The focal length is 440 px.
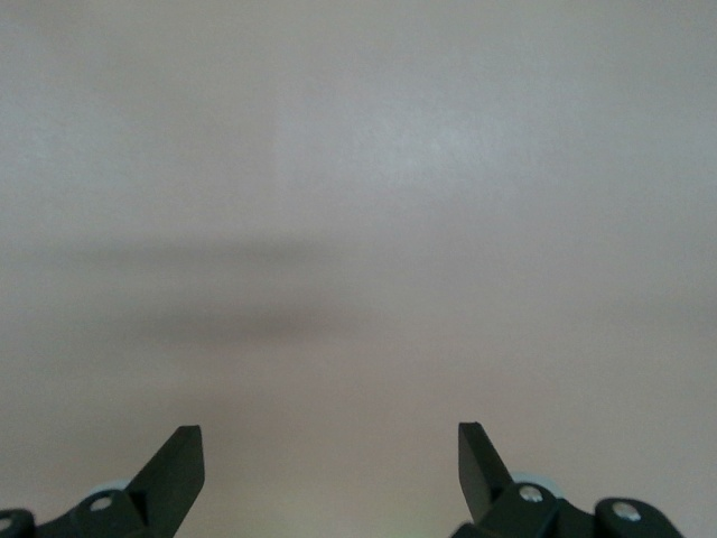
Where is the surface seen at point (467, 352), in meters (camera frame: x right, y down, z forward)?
(0.148, 0.114, 0.602)

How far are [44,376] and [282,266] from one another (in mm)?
358

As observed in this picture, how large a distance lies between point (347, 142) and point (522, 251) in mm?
271

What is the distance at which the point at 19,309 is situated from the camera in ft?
1.846

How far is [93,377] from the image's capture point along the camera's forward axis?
586 millimetres

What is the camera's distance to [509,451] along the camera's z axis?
24.93 inches

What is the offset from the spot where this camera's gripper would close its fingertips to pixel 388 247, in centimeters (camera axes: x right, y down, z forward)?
(4.6, -9.1, 40.6)

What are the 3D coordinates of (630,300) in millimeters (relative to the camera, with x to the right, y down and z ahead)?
(373, 42, 597)

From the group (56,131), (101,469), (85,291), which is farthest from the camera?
(101,469)

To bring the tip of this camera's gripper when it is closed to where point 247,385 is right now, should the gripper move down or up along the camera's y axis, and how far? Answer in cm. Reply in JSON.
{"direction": "down", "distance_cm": 9.8}

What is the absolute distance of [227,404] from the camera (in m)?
0.602

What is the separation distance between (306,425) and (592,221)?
481 mm

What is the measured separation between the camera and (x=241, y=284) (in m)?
0.573

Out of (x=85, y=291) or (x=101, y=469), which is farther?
(x=101, y=469)

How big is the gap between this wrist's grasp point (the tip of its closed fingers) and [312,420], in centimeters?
47.7

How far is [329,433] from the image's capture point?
0.617m

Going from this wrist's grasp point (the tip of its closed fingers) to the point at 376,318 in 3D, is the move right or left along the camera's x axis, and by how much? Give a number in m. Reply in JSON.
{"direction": "right", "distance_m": 0.032}

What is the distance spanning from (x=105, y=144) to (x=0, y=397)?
0.375 meters

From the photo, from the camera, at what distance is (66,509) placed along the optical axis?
621 millimetres

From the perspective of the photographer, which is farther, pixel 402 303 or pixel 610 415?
pixel 610 415

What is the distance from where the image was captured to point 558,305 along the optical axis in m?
0.595

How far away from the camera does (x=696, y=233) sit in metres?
0.584

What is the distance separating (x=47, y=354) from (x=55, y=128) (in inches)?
11.63

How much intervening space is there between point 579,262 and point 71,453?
2.473 feet

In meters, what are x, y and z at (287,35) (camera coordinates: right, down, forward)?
(-0.089, -0.283, 0.518)

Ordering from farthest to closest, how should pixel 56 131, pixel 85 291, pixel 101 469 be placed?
pixel 101 469 > pixel 85 291 > pixel 56 131

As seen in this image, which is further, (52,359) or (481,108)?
(52,359)
